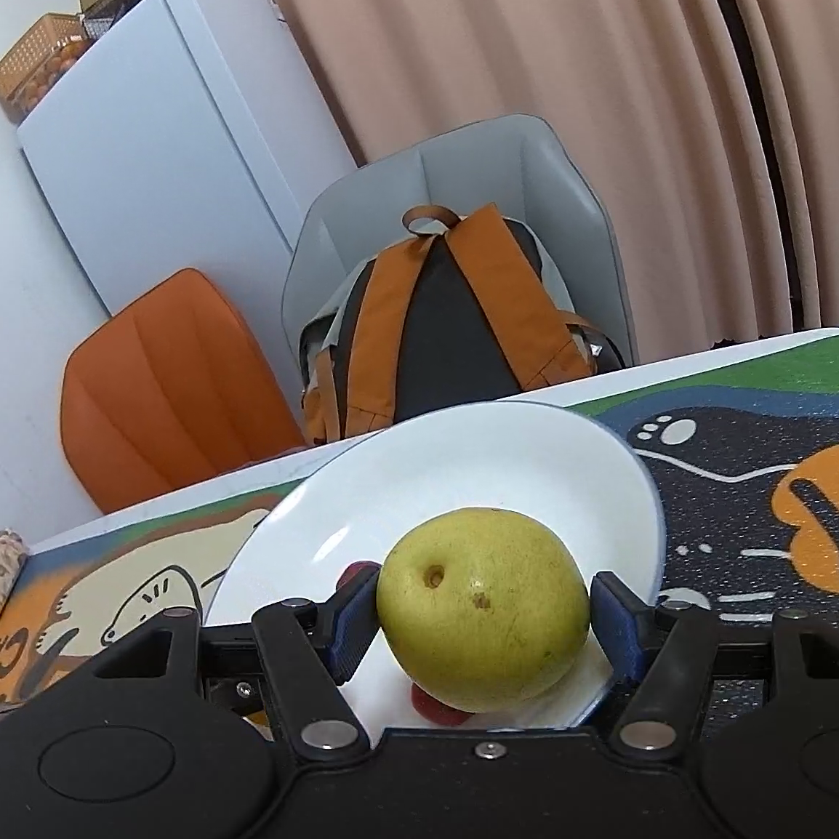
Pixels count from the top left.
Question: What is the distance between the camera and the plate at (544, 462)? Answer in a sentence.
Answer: From the lens, the plate at (544, 462) is about 24.6 centimetres away.

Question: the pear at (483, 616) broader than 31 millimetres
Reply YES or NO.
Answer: YES.

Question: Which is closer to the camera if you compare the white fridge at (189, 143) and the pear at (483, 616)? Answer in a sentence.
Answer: From the camera's viewpoint, the closer of the white fridge at (189, 143) and the pear at (483, 616) is the pear.

